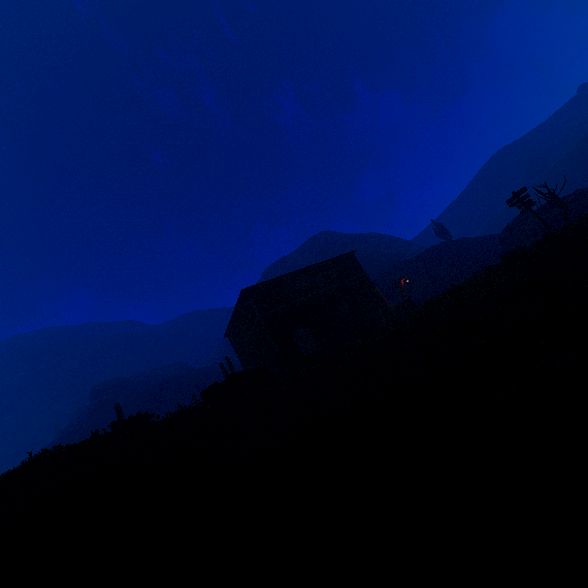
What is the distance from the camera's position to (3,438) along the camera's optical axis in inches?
2715

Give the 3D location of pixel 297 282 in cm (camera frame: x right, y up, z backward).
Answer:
(27, 89, -2398)

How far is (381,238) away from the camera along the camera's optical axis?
221 feet

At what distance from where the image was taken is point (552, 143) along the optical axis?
7809cm

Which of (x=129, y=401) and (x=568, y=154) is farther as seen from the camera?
(x=568, y=154)

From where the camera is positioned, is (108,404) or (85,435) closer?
(85,435)

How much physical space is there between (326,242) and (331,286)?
51.5 metres

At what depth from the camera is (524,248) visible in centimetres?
1576

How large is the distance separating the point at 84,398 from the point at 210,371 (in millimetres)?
42298

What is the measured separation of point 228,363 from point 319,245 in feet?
172

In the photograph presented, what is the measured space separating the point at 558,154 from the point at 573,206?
204 feet

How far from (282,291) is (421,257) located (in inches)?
1033

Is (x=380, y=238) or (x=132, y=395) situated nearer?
(x=132, y=395)

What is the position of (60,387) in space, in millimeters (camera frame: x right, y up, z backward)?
(-56405, -22471, -79520)

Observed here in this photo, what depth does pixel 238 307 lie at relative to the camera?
953 inches

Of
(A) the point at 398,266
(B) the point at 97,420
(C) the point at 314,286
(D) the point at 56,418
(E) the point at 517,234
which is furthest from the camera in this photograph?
(D) the point at 56,418

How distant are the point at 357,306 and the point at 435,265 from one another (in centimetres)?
2017

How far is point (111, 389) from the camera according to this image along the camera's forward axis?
54324 millimetres

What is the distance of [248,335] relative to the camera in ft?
80.2

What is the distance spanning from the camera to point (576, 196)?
2971 centimetres

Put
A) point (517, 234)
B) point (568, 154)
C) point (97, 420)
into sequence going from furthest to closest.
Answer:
point (568, 154) > point (97, 420) > point (517, 234)

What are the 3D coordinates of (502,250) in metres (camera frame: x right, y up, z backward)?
(22.24, 4.71, -35.35)

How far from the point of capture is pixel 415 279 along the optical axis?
40.3 meters
